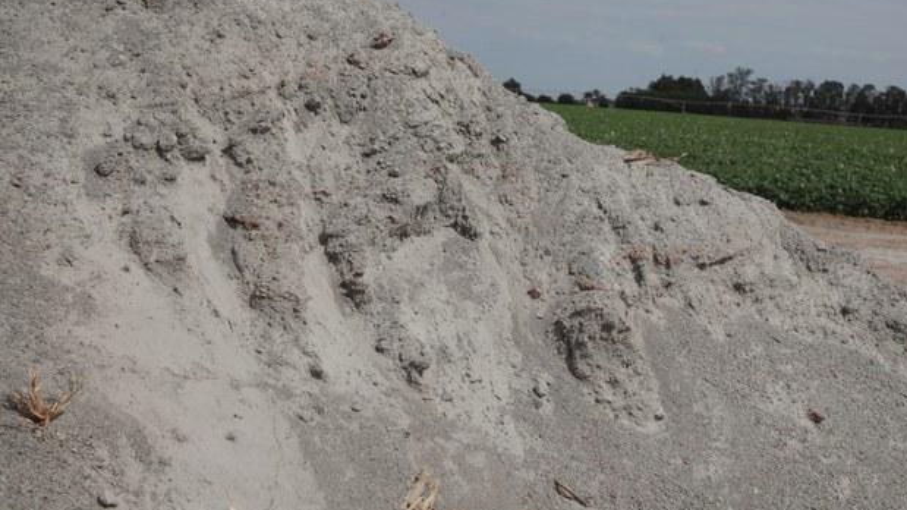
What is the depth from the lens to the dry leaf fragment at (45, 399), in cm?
422.7
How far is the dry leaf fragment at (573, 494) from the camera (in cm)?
522.3
